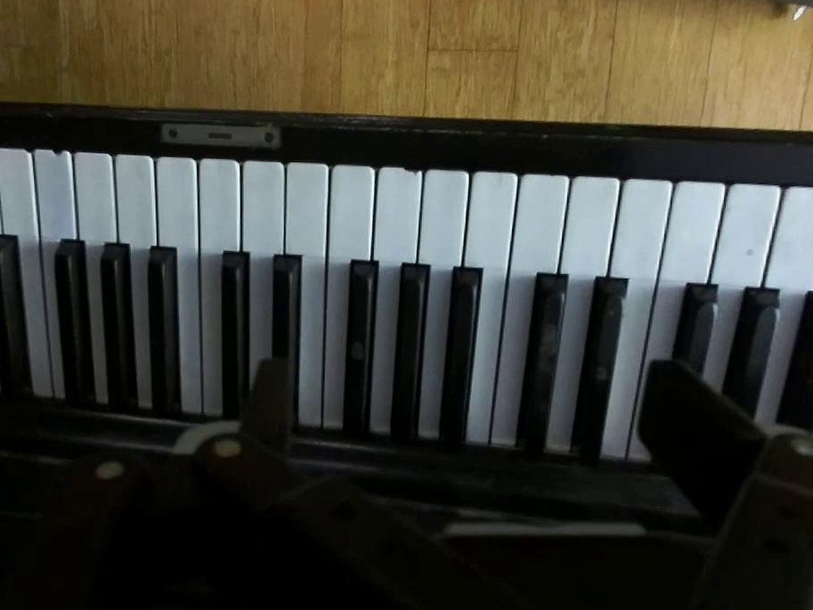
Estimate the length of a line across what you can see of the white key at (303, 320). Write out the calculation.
True size ≈ 14.4 cm
Edge pixels: (302, 424), (307, 163)
Apparent size = √((307 − 302)² + (424 − 163)²) = 261 px
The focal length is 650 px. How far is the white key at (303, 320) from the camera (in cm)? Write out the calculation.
Distance from the camera = focal length × true size / apparent size = 650 × 14.4 / 261 = 35.9 cm
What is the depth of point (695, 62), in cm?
95.2
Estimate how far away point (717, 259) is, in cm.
31.5
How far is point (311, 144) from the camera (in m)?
0.35
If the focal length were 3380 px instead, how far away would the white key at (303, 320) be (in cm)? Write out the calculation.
Distance from the camera = focal length × true size / apparent size = 3380 × 14.4 / 261 = 186.5 cm
